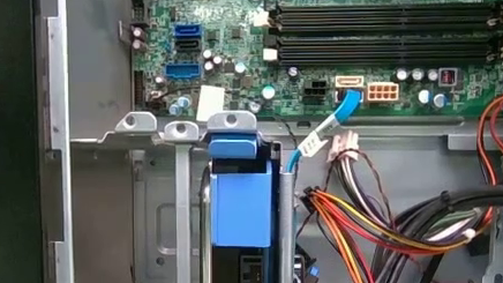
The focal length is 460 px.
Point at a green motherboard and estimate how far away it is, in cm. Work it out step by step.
Location: (258, 1)
Edges: (133, 16), (501, 16)
Size in pixels = 501 − 133 = 368 px
Actual size ≈ 22.5 cm
Distance = focal length × actual size / size in pixels = 460 × 22.5 / 368 = 28.1 cm
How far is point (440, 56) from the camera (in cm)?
27.6
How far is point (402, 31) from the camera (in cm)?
27.9
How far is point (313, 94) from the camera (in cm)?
28.3
